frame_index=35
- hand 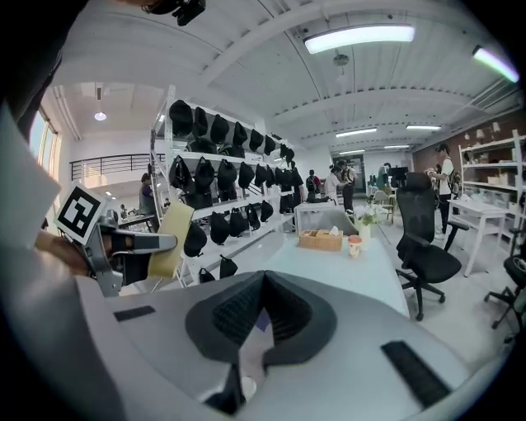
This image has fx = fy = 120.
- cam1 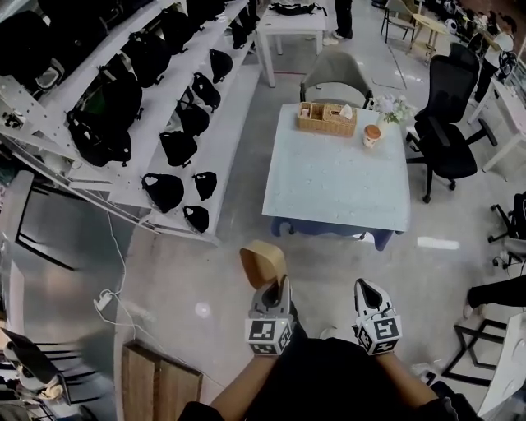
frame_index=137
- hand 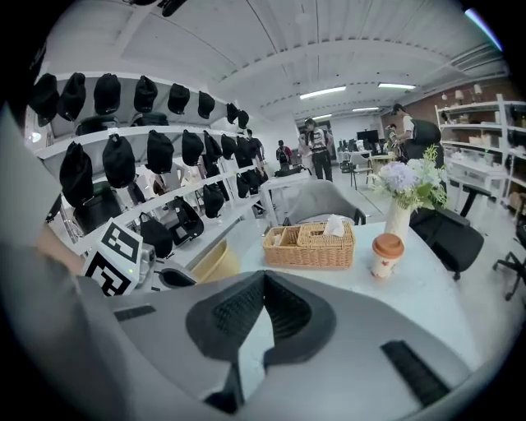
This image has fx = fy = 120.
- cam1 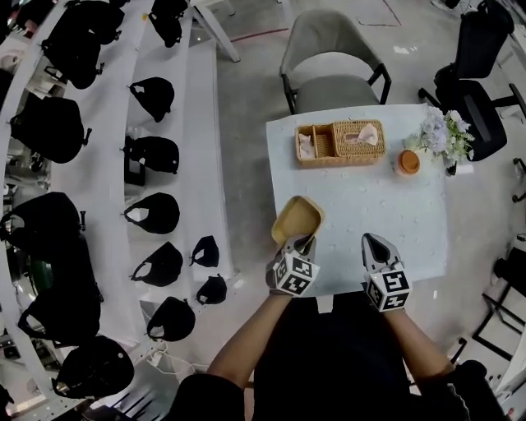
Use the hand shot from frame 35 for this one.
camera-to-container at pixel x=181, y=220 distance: 22.3 centimeters
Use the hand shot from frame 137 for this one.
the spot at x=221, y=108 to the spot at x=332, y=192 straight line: 156.3 centimeters
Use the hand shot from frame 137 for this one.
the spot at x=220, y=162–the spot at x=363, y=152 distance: 444.8 centimeters
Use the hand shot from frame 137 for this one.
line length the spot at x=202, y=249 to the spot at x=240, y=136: 130.7 centimeters
